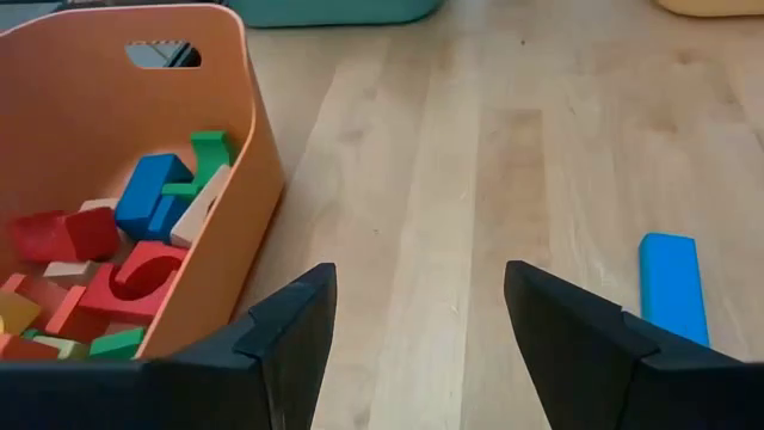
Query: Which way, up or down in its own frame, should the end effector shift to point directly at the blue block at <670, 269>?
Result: It's down in the gripper's frame.
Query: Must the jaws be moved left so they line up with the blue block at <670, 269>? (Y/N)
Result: N
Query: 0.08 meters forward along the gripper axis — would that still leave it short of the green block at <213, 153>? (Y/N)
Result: Y
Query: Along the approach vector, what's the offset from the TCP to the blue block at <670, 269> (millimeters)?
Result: Estimated 91 millimeters.
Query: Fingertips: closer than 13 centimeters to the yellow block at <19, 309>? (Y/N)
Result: N
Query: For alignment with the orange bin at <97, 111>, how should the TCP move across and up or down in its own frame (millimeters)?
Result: Go 229 millimeters left and 33 millimeters up.
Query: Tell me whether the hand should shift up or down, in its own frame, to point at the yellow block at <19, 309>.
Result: The gripper should go down.
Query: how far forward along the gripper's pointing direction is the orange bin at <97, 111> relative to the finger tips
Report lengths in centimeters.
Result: Looks like 20.3 centimeters.
